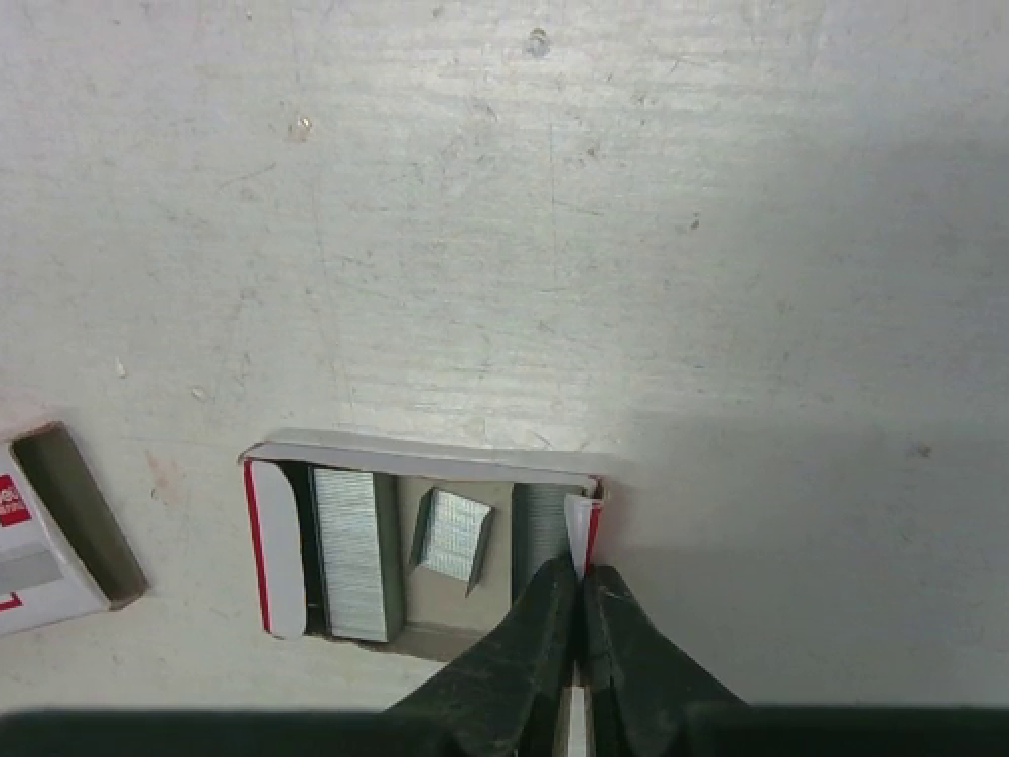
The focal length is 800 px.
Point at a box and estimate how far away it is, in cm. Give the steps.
Pixel: (41, 548)
Edge pixels: (9, 439), (52, 621)
Apparent size = √((52 − 9)² + (621 − 439)²) = 187 px
Actual size ≈ 3.9 cm
Depth = focal length × actual size ÷ apparent size = 800 × 3.9 ÷ 187 = 16.7 cm
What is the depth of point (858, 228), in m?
0.120
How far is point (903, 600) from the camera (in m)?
0.139
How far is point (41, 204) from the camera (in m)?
0.146
